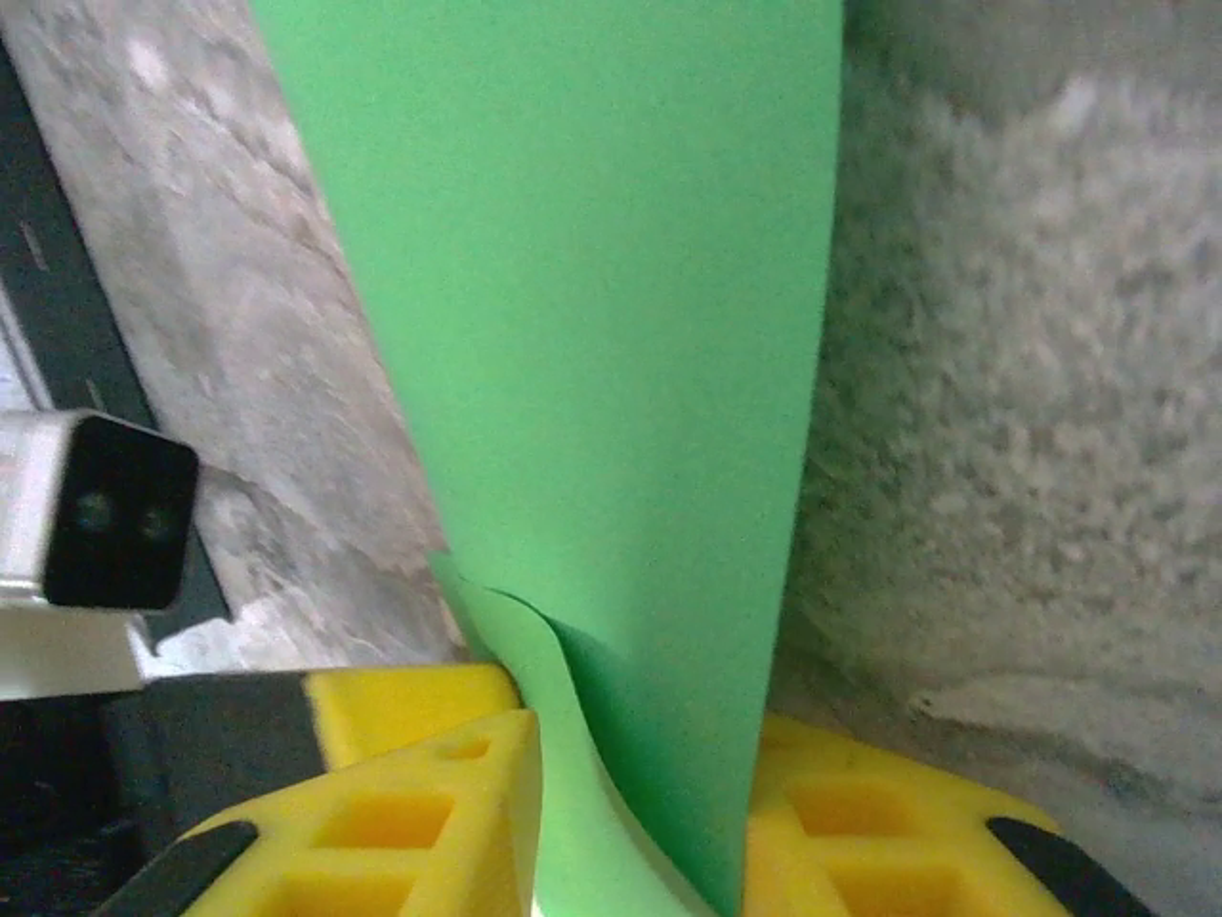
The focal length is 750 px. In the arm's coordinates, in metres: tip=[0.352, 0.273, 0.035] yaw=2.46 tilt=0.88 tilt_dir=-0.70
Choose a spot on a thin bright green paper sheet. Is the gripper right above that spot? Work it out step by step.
Thin bright green paper sheet: at (579, 190)
Spot straight below the gripper: (668, 711)
Error right in the picture ≈ -0.018 m
Error up in the picture ≈ 0.064 m
Picture right, in the arm's axes = (cos(yaw), sin(yaw)) = (cos(2.46), sin(2.46)) = (-0.777, 0.630)
Picture up, in the arm's axes = (-sin(yaw), cos(yaw)) = (-0.630, -0.777)
Move = error right * picture right + error up * picture up = -0.018 * (-0.777, 0.630) + 0.064 * (-0.630, -0.777) = (-0.026, -0.061) m
Goal = tip + move = (0.352, 0.273) + (-0.026, -0.061) = (0.326, 0.212) m
Length of the move = sqrt((-0.026)^2 + (-0.061)^2) = 0.066 m
Lined up (within 0.02 m)? 0.066 >= 0.02, so no
